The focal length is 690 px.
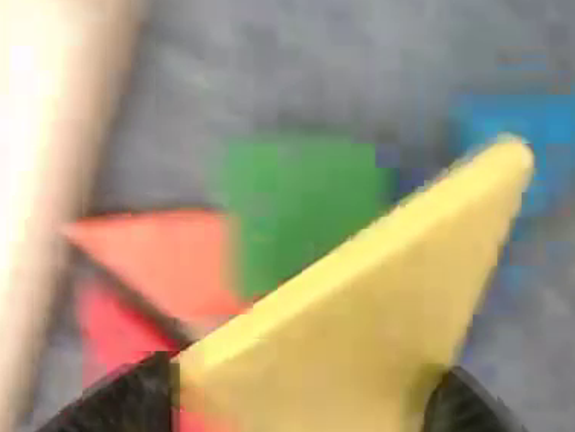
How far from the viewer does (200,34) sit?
161 millimetres

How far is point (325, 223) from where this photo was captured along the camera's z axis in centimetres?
15.8

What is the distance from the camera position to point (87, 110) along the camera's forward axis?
15.4 cm

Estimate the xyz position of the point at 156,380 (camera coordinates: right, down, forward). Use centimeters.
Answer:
(-2.1, 2.7, 11.0)

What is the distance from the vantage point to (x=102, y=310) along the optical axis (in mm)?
165

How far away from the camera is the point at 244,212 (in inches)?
6.14

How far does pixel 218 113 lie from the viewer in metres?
0.165

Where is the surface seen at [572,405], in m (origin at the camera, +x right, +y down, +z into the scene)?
(0.074, 0.050, 0.187)

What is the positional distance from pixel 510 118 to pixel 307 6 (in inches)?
2.07

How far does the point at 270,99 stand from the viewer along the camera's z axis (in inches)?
6.52

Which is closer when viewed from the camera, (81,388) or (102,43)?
(102,43)

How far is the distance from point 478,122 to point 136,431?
4.17 inches

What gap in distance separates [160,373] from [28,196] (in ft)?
0.241

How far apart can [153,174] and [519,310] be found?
3.86 inches

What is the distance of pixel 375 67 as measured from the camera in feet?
0.545

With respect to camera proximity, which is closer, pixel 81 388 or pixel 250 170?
pixel 250 170

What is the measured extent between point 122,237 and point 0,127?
3.8 cm

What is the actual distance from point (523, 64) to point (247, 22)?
0.064 meters

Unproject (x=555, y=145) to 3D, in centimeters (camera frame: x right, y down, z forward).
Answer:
(6.1, -1.6, 16.8)

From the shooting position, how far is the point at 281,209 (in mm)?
156

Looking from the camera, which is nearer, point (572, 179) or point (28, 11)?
point (28, 11)
